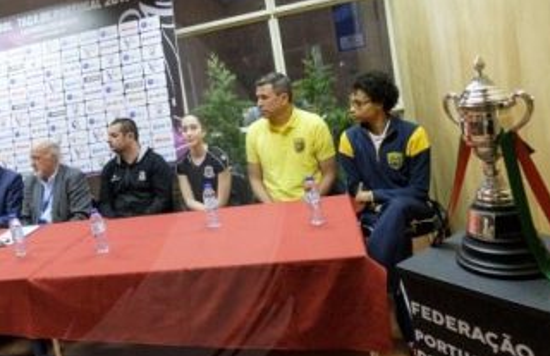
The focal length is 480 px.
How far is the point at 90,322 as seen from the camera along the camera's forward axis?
1.70m

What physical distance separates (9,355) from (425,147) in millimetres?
2378

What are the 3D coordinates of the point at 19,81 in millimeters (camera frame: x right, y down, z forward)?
(-2229, -836, 3769)

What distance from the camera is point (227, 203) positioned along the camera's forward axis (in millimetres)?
2954

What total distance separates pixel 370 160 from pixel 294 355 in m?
0.99

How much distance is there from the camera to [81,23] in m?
3.65

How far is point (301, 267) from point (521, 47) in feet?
3.02

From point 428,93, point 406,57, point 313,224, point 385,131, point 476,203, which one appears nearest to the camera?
point 476,203

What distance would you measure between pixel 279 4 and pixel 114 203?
2080 millimetres

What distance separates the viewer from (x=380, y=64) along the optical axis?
388 centimetres

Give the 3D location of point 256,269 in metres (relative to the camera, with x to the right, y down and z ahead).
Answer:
(-0.07, 0.29, 1.60)

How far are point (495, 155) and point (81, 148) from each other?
3.45 meters

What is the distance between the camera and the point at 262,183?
2891mm

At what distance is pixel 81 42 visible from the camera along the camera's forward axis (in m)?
3.67

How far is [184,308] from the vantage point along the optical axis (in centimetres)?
166

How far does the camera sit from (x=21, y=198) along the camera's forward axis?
9.49 ft

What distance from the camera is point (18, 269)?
5.87 ft

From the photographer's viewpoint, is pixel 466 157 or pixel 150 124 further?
pixel 150 124

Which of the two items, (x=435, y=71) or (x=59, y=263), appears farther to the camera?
(x=435, y=71)

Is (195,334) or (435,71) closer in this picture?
(195,334)

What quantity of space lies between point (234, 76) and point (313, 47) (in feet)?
2.22

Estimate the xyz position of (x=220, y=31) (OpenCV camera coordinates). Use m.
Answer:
(-0.46, -1.23, 3.88)

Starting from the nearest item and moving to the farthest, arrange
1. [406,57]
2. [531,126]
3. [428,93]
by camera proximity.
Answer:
[531,126]
[428,93]
[406,57]
